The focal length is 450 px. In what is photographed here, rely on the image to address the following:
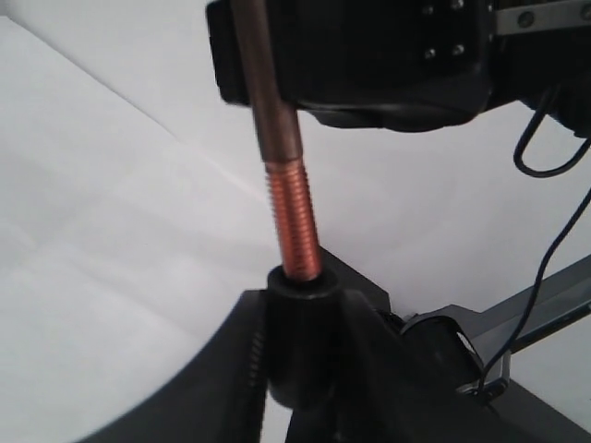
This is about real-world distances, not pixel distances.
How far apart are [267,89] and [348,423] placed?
0.238ft

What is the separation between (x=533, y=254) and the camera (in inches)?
28.14

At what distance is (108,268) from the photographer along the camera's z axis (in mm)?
473

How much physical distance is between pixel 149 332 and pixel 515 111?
0.539 metres

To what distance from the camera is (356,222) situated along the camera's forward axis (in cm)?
75.3

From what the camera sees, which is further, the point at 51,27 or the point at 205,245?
the point at 51,27

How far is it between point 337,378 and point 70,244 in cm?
43.0

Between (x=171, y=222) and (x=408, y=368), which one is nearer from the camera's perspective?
(x=408, y=368)

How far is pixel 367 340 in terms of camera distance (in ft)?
0.292

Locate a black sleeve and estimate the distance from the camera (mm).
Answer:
(301, 337), 102 mm

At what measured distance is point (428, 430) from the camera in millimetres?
61

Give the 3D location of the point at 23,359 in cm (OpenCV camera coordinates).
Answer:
(-21.2, 12.3, 35.8)

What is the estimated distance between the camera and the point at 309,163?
28.36 inches

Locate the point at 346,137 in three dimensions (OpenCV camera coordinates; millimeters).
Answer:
(76, -97, 690)

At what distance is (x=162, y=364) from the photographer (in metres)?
0.429

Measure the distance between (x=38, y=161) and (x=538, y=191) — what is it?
0.663 m

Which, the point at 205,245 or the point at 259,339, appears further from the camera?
the point at 205,245

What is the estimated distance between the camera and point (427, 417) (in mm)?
64
